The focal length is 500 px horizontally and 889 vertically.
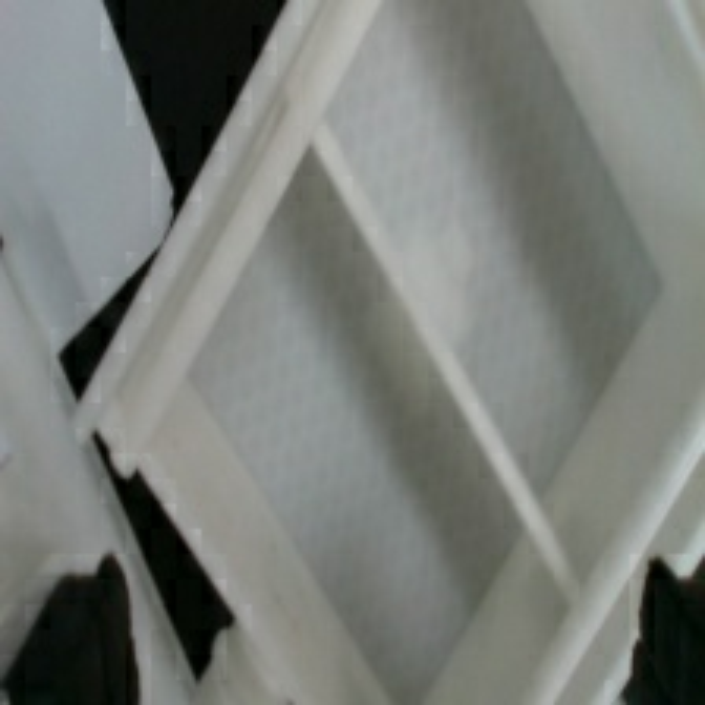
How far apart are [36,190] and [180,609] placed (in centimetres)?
9.0

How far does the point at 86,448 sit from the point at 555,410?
0.16 metres

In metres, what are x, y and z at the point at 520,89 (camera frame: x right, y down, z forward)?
(0.054, -0.048, 0.166)

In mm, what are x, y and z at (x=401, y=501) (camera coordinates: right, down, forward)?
(15, 31, 175)

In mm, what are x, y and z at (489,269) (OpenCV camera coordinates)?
(45, -15, 171)

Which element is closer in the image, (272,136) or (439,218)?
(272,136)

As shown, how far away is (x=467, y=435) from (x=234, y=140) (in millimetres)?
103

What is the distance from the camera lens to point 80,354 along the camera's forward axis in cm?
16.2

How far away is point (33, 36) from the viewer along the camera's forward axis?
15.2 centimetres

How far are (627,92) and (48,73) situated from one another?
0.18 meters

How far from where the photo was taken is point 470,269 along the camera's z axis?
0.17m

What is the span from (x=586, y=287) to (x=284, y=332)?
0.10 metres

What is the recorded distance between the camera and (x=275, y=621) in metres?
0.14

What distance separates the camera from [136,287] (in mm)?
162

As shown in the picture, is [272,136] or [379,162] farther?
[379,162]

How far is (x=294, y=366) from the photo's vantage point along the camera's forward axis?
0.549 feet

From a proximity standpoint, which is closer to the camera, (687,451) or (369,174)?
(687,451)

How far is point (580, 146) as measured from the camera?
0.555 feet

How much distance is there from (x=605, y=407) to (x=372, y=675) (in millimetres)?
99

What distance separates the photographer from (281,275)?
16.4 centimetres

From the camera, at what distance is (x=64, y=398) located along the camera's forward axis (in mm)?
157
